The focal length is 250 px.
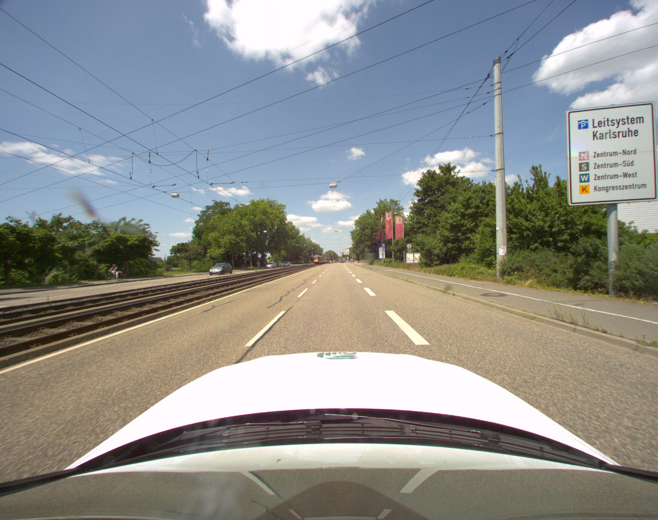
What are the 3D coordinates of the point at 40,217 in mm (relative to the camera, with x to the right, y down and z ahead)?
(-31477, -4380, 26490)

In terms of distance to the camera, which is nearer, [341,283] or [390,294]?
[390,294]

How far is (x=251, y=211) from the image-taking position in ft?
190

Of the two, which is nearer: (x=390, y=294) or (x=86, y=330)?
(x=86, y=330)

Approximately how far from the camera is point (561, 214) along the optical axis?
15.2 m

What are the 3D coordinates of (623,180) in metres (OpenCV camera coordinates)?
(8.98, -2.38, 7.62)

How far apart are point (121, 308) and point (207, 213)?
5736 centimetres

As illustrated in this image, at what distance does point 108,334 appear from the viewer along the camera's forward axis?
5.21m

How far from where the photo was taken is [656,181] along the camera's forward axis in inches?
297

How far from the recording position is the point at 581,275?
8.60m

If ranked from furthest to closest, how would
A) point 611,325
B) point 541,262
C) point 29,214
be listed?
point 29,214
point 541,262
point 611,325

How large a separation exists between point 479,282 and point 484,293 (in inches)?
157

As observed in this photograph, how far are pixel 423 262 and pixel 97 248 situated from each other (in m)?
33.7

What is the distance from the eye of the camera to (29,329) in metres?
6.01

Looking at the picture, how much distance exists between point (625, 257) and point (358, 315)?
26.6 feet

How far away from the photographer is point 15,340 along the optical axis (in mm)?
5418

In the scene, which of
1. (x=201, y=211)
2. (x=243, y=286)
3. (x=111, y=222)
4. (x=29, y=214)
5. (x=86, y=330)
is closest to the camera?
(x=86, y=330)

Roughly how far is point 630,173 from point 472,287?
590cm

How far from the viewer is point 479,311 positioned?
6.93 metres

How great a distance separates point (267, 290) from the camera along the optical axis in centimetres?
1258

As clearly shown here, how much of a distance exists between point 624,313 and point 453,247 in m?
20.6

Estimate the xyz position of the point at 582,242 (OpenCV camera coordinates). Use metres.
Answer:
(14.15, -0.92, 14.02)

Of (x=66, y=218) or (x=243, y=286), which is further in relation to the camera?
(x=66, y=218)
